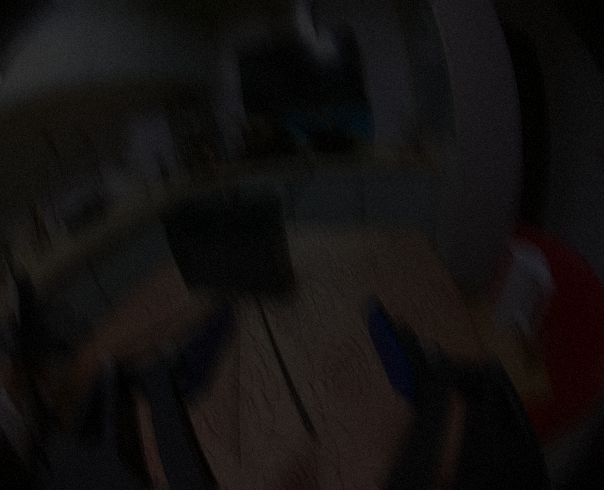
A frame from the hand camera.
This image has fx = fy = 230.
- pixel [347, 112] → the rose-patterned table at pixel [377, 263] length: 1.357 metres
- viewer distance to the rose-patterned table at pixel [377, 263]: 0.431 metres
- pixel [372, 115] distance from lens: 1.342 metres
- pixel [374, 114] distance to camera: 1.335 metres
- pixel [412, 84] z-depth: 1.118 metres
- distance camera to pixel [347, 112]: 1.380 metres
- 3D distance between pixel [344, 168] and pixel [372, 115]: 0.652 metres
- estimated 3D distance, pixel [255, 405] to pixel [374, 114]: 1.652 metres
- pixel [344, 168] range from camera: 1.055 metres
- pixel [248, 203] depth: 0.346 metres
